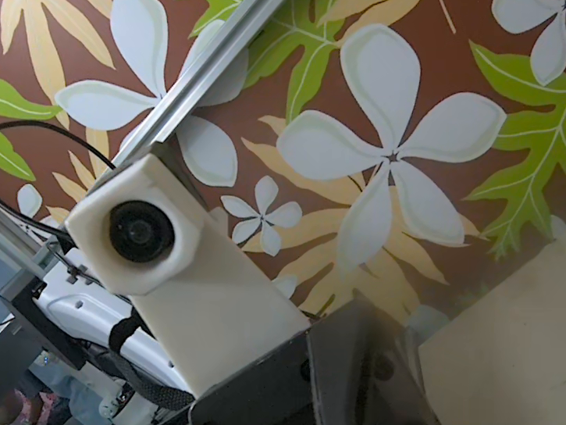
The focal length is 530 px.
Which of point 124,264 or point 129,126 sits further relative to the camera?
point 129,126

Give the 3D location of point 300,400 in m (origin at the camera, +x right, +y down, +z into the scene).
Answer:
(0.006, 0.059, 0.168)

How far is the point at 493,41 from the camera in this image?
59.1cm

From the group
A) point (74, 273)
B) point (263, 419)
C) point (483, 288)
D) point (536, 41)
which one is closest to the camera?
point (263, 419)

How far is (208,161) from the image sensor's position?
2.178ft

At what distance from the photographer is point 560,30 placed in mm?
581

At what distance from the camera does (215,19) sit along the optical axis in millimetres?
612

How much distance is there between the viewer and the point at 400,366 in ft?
0.536

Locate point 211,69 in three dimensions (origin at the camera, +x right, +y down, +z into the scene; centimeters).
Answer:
(-7.5, -13.8, 60.0)

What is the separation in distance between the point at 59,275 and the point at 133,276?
264 mm

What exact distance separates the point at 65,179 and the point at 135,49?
0.179 meters

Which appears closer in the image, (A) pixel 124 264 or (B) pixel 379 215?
(A) pixel 124 264

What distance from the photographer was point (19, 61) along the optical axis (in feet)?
2.128

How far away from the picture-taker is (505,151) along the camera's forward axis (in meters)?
0.625

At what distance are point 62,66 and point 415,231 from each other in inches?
17.92

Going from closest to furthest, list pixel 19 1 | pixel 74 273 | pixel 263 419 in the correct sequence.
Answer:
pixel 263 419 < pixel 74 273 < pixel 19 1

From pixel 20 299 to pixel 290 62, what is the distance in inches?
14.42

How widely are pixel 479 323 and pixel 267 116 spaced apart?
338 mm

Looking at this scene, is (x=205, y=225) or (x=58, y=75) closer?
(x=205, y=225)

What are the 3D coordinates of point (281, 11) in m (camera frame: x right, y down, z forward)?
(0.001, -0.197, 0.604)

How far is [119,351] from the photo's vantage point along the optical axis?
16.53 inches

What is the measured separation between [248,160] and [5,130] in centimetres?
29.5

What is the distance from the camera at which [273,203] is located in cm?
67.3
